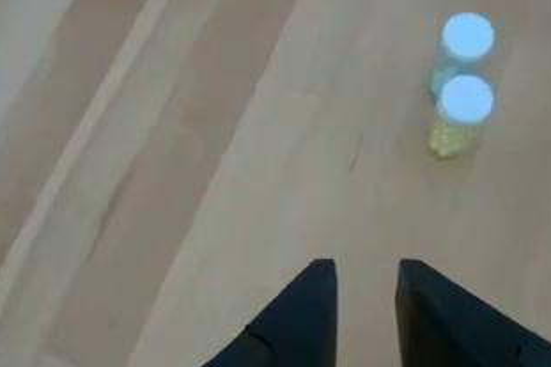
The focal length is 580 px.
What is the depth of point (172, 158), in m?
0.354
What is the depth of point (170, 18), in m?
0.380
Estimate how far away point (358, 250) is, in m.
0.334
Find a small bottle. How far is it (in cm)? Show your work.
Pixel: (466, 103)
Edges: (436, 109), (481, 126)
Size in the image = √((481 - 436)² + (126 - 109)²) = 48 px
Physical size ≈ 2.4 cm
Depth = focal length · physical size / size in the image = 580 · 2.4 / 48 = 29.0 cm
